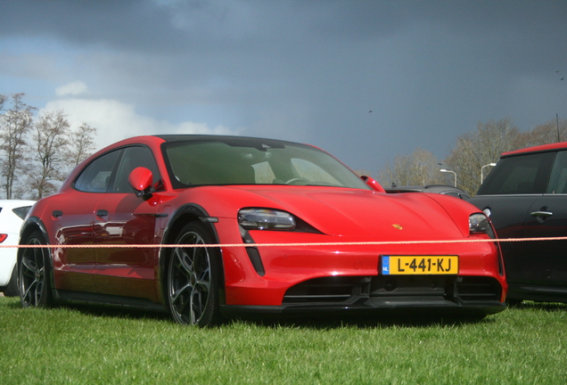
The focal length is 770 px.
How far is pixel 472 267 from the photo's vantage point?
5.25 metres

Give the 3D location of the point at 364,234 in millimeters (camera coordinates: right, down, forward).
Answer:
(532, 279, 5062)

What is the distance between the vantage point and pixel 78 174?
7.52m

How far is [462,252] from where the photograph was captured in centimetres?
521

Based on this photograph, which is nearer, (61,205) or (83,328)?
(83,328)

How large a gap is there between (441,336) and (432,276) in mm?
517

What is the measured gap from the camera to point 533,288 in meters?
6.70

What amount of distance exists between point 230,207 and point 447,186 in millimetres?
14813

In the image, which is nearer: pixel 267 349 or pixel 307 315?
pixel 267 349

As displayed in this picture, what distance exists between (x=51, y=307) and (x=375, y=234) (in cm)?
353

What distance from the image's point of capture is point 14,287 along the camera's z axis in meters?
11.6

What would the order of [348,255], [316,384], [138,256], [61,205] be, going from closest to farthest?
[316,384] → [348,255] → [138,256] → [61,205]

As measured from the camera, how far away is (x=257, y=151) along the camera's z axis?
21.2ft

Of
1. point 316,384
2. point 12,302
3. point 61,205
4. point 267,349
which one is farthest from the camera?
point 12,302

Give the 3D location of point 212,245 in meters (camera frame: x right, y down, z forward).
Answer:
(-0.46, 0.35, 5.00)

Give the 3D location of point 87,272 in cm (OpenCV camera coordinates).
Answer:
(-165, 67, 648)

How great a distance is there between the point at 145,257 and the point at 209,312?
94cm

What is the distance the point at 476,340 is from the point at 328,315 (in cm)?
116

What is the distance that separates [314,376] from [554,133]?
72575mm

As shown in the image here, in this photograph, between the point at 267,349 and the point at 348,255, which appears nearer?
the point at 267,349

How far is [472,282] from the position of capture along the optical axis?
535cm

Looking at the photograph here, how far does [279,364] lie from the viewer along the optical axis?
3682 millimetres

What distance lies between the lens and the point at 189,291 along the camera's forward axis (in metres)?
5.40
